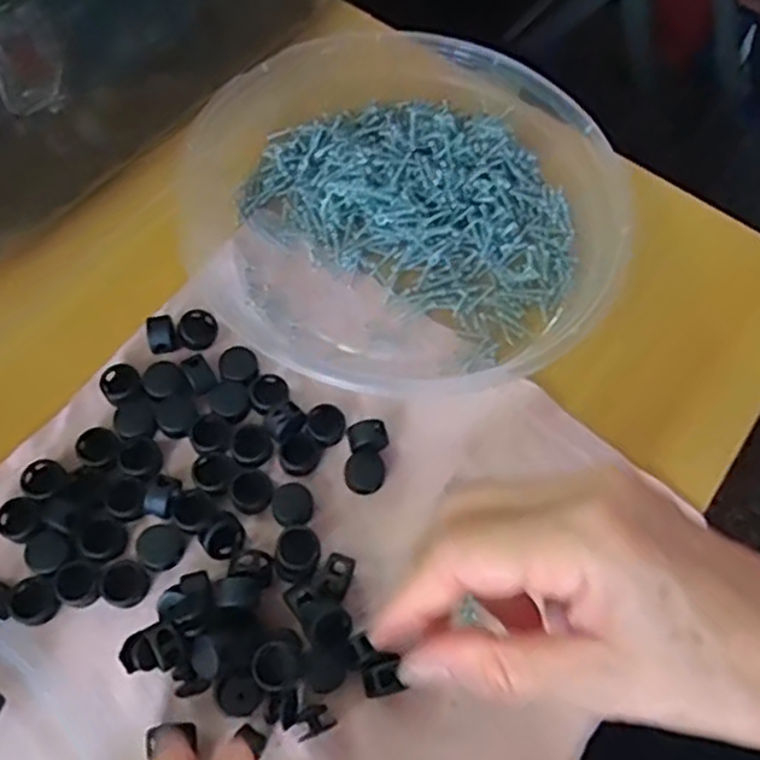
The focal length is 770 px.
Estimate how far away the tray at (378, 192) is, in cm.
36.9
